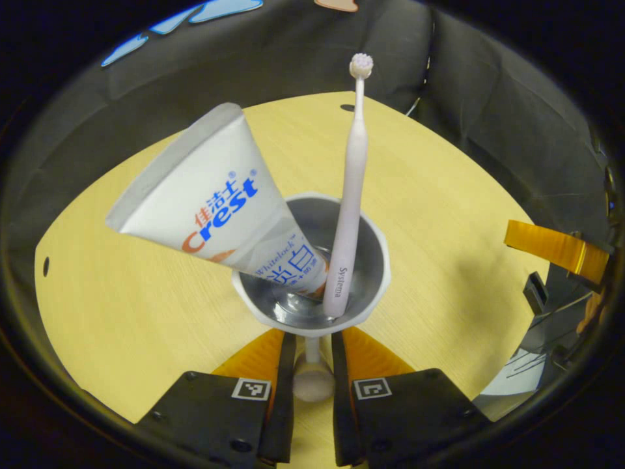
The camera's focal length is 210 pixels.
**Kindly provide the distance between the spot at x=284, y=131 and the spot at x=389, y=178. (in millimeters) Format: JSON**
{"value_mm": 181}

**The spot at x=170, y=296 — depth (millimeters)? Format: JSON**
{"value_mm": 146}

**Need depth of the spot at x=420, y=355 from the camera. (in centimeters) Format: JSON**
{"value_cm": 12}

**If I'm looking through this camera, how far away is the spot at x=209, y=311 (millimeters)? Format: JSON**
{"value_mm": 140}

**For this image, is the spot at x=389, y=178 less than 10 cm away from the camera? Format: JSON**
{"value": false}

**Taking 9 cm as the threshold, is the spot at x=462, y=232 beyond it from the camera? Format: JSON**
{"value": true}

